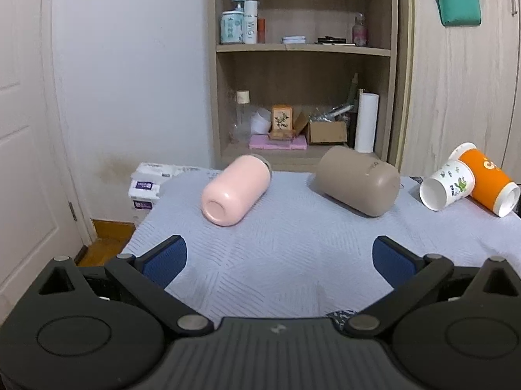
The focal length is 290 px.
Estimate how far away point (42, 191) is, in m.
0.969
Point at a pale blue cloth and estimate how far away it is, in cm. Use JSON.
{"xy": [292, 242], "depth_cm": 33.2}
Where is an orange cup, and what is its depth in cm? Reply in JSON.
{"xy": [488, 179], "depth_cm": 37.6}
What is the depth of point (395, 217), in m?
0.376
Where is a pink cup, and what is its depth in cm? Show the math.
Pixel: (234, 190)
Edges: (220, 173), (253, 206)
Size in pixels = √((253 − 220)² + (206 − 173)²) = 47 px
True size ≈ 6.0 cm
Depth = focal length × true size ÷ size in pixels = 290 × 6.0 ÷ 47 = 37.0 cm
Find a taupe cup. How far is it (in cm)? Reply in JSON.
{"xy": [357, 179], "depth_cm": 36.5}
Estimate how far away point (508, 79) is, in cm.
60.7
